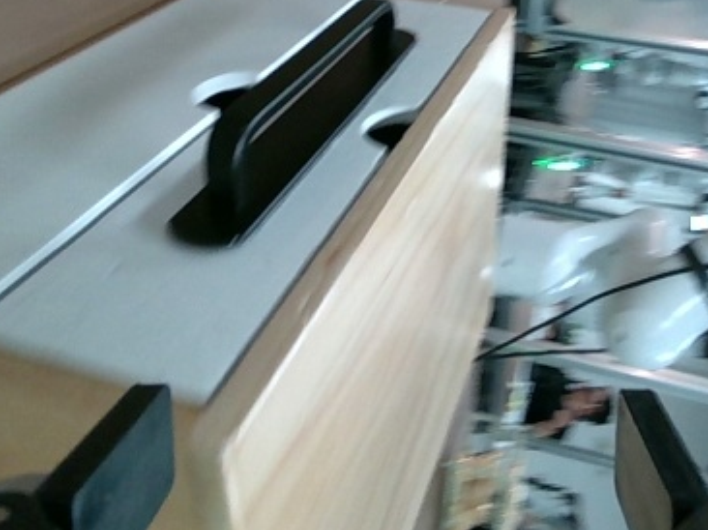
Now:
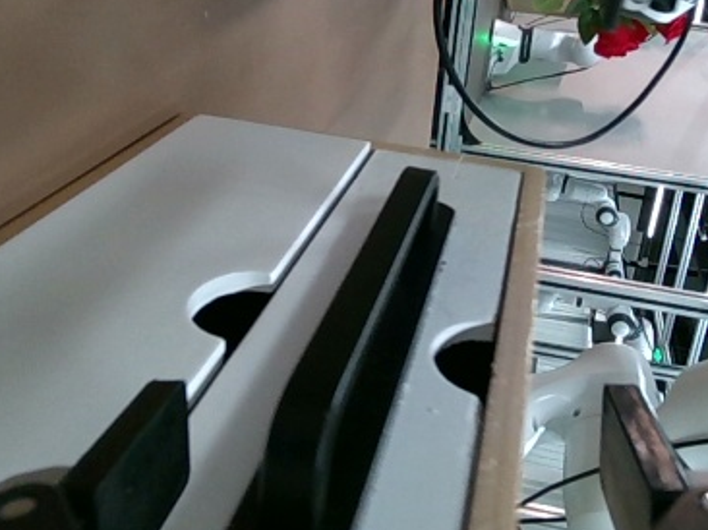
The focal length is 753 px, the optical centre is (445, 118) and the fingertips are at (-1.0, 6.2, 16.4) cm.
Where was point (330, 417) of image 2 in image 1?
[247, 130]
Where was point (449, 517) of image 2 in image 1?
[335, 211]
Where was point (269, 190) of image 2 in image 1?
[274, 22]
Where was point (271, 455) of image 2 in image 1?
[210, 154]
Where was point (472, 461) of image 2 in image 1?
[365, 182]
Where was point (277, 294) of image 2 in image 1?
[258, 86]
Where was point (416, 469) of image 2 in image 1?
[324, 185]
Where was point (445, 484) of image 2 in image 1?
[340, 194]
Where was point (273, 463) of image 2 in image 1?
[210, 158]
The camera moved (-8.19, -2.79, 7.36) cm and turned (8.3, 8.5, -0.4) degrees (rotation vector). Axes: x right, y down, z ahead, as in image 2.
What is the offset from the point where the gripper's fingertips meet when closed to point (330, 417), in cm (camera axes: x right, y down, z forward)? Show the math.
Same point in image 1: (247, 130)
Lens distortion: small
Corrected for the turn = (247, 130) rotated by (-8.3, -8.5, 0.4) degrees = (118, 242)
Disparity in x = 118 - 330 = -212 px
Pixels from centre = 118 - 445 = -327 px
Depth = (focal length · move right - pixels from centre · move ahead) / disparity = (753 · (-8.19) - (-327) · 7.36) / (-212) = (-6167.07 - (-2406.72)) / (-212) = -3760.35 / (-212) = 17.7 cm
Right of the camera = (x - centre x) · depth / focal length = (330 - 445) · 17.7 / 753 = -2.7 cm
Down from the camera = (y - centre y) · depth / focal length = (417 - 118) · 17.7 / 753 = 7.0 cm
Offset = (right, down, depth) - fingertips = (-2.7, 7.0, 17.7) - (-1.0, 6.2, 16.4) = (-1.7, 0.8, 1.3) cm
If I closed now, would that point be between the fingertips? maybe
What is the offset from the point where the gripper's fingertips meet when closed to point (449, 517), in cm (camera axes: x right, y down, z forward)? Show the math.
Same point in image 1: (335, 211)
Lens distortion: small
Corrected for the turn = (335, 211) rotated by (-8.3, -8.5, 0.4) degrees = (211, 329)
Disparity in x = 211 - 449 = -238 px
Pixels from centre = 211 - 445 = -234 px
Depth = (focal length · move right - pixels from centre · move ahead) / disparity = (753 · (-8.19) - (-234) · 7.36) / (-238) = (-6167.07 - (-1722.24)) / (-238) = -4444.83 / (-238) = 18.7 cm
Right of the camera = (x - centre x) · depth / focal length = (449 - 445) · 18.7 / 753 = 0.1 cm
Down from the camera = (y - centre y) · depth / focal length = (517 - 118) · 18.7 / 753 = 9.9 cm
Offset = (right, down, depth) - fingertips = (0.1, 9.9, 18.7) - (-1.0, 6.2, 16.4) = (1.1, 3.7, 2.3) cm
If I closed now, would that point be between the fingertips? no
